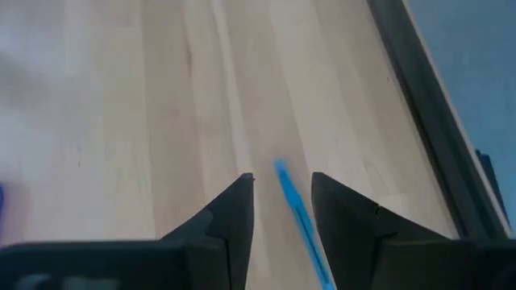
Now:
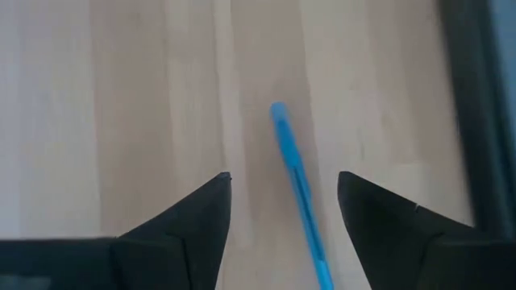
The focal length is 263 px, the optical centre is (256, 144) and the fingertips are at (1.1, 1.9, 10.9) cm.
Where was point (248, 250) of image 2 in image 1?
[268, 279]
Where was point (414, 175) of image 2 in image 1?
[399, 204]
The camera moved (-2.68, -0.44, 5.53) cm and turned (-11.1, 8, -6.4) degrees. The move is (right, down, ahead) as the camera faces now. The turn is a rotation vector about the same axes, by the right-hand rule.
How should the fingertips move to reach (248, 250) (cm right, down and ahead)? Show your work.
In image 1: (268, 279)
Lens distortion: small
Corrected for the turn = (268, 279) rotated by (11.1, -8, 6.4) degrees = (220, 219)
Shift in y = 219 - 250 = -31 px
Pixels from centre = 219 - 144 = 75 px
Depth = (focal length * move down - pixels from centre * move ahead) / shift = (263 * (-0.44) - 75 * 5.53) / (-31) = (-115.72 - 414.75) / (-31) = -530.47 / (-31) = 17.1 cm
Right of the camera = (x - centre x) * depth / focal length = (248 - 256) * 17.1 / 263 = -0.5 cm
Down from the camera = (y - centre y) * depth / focal length = (250 - 144) * 17.1 / 263 = 6.9 cm
Offset = (right, down, depth) - fingertips = (-0.5, 6.9, 17.1) - (1.1, 1.9, 10.9) = (-1.6, 5.0, 6.2) cm
Would the fingertips close on that exact spot? no
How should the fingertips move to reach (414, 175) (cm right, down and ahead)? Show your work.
In image 1: (399, 204)
Lens distortion: small
Corrected for the turn = (399, 204) rotated by (11.1, -8, 6.4) degrees = (347, 162)
Shift in x = 347 - 414 = -67 px
Pixels from centre = 347 - 256 = 91 px
Depth = (focal length * move right - pixels from centre * move ahead) / shift = (263 * (-2.68) - 91 * 5.53) / (-67) = (-704.84 - 503.23) / (-67) = -1208.07 / (-67) = 18.0 cm
Right of the camera = (x - centre x) * depth / focal length = (414 - 256) * 18.0 / 263 = 10.8 cm
Down from the camera = (y - centre y) * depth / focal length = (175 - 144) * 18.0 / 263 = 2.1 cm
Offset = (right, down, depth) - fingertips = (10.8, 2.1, 18.0) - (1.1, 1.9, 10.9) = (9.7, 0.2, 7.1) cm
Would the fingertips close on that exact spot? no
